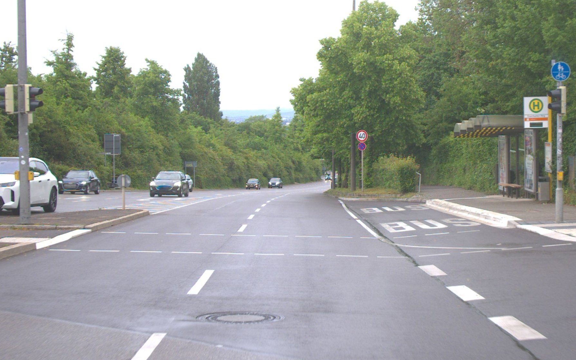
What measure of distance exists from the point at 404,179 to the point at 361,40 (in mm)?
11937

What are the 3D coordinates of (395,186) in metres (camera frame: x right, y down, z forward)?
(5.27, 0.30, 54.22)

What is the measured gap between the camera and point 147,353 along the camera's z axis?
28.8ft

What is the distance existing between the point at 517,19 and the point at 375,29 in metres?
24.0

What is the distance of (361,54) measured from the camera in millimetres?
57842

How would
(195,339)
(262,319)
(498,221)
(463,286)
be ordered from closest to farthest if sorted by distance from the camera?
(195,339), (262,319), (463,286), (498,221)

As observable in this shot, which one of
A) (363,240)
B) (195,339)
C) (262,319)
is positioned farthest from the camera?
(363,240)

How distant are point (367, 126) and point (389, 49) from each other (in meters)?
4.16

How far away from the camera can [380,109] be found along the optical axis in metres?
57.2

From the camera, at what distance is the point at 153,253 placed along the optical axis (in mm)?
18648

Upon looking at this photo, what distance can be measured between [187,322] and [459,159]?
48277mm

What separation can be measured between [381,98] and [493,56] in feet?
66.4

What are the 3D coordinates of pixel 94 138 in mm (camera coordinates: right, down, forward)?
(-13931, -2983, 79456)

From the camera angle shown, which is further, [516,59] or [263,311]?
[516,59]

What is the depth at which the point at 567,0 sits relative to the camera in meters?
32.4

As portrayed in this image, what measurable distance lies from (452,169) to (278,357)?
165ft

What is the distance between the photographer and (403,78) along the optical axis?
56.4m

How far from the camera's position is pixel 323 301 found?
40.7 feet

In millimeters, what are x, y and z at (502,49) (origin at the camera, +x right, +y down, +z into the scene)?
(6737, -4081, 34641)

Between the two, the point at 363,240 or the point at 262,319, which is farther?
the point at 363,240

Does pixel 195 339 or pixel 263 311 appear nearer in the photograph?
pixel 195 339

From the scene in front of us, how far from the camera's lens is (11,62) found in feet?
250

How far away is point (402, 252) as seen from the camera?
65.2 ft
